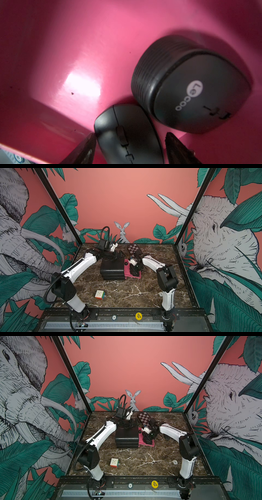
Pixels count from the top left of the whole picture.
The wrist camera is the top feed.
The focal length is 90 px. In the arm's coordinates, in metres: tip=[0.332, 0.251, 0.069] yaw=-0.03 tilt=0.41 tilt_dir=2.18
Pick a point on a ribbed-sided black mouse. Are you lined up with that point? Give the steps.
Ribbed-sided black mouse: pixel (191, 92)
Going straight down, the gripper lands at: (130, 136)
Offset right in the image ≈ 0.045 m
Offset up in the image ≈ 0.050 m
Image right, in the arm's axes = (cos(yaw), sin(yaw)) = (cos(-0.03), sin(-0.03)) = (1.000, -0.030)
Image up, in the arm's axes = (-sin(yaw), cos(yaw)) = (0.030, 1.000)
Move = offset right × image right + offset up × image up = 0.045 × (1.000, -0.030) + 0.050 × (0.030, 1.000) = (0.046, 0.049) m
New position = tip + move = (0.332, 0.251) + (0.046, 0.049) = (0.378, 0.300) m
Length of the move = √(0.046² + 0.049²) = 0.067 m
Lined up (within 0.02 m)? 0.067 ≥ 0.02, so no
